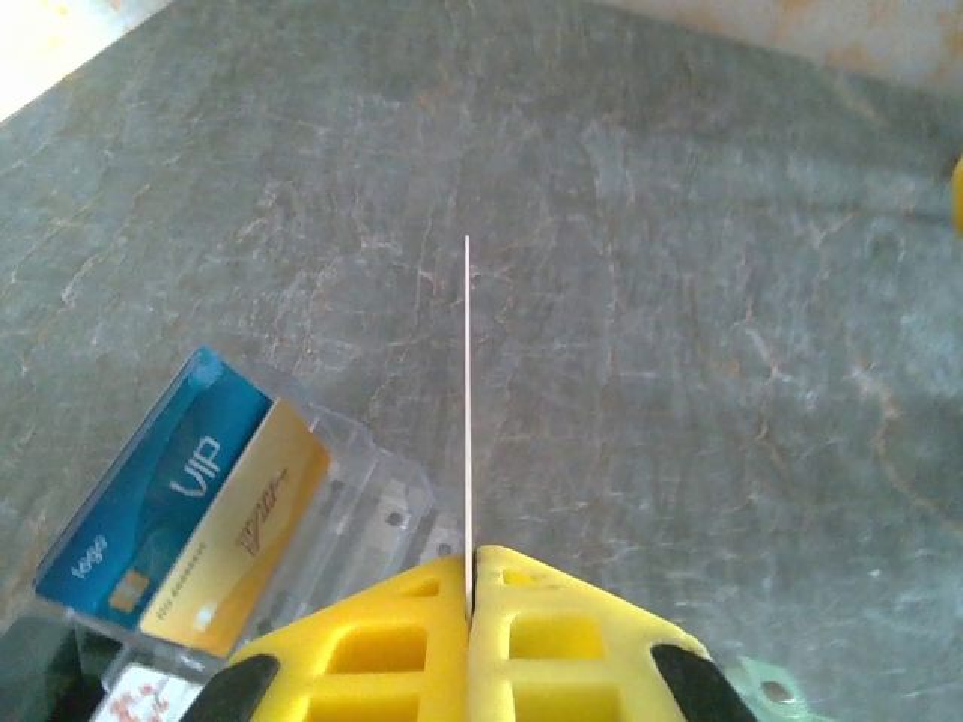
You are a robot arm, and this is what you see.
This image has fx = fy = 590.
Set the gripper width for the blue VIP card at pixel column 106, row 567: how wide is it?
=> 0.035 metres
